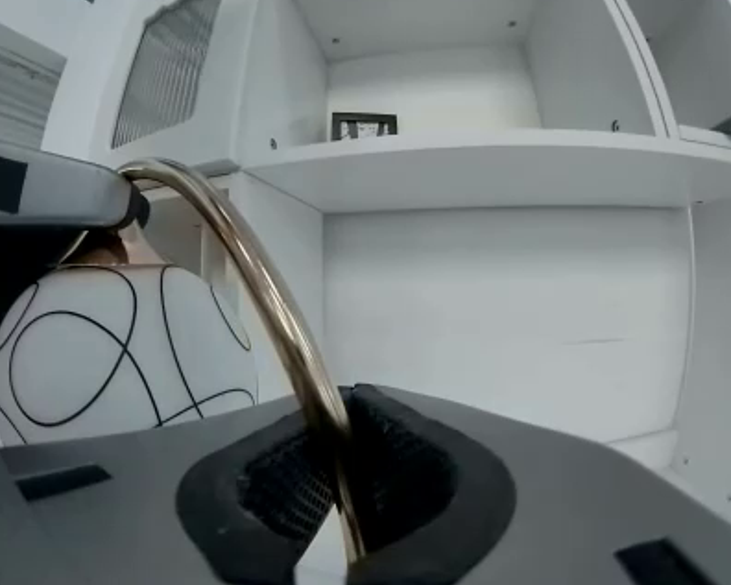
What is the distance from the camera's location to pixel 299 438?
82 mm

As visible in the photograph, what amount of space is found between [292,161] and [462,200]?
250mm

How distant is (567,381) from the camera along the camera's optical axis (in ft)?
1.34

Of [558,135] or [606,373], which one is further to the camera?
[606,373]

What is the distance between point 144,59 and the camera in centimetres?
24.6

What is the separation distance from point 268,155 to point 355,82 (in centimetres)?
34.1

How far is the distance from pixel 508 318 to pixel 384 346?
0.21m

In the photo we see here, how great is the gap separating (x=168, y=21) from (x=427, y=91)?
17.14 inches

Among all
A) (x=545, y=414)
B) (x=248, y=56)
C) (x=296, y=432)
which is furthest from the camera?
(x=545, y=414)

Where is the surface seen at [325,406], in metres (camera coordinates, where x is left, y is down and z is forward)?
(0.013, 0.038, 0.090)

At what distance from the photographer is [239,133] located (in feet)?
0.72

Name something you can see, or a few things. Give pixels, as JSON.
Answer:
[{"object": "white globe shade", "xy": [117, 346]}, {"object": "gold stem", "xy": [253, 275]}]

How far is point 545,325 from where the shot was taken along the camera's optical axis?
410mm

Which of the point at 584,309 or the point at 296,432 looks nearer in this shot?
the point at 296,432

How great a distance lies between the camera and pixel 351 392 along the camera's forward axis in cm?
10.8

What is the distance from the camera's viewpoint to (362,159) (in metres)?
0.22

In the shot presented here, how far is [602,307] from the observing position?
0.39 meters

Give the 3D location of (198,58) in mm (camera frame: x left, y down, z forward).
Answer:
(197, -264, 223)
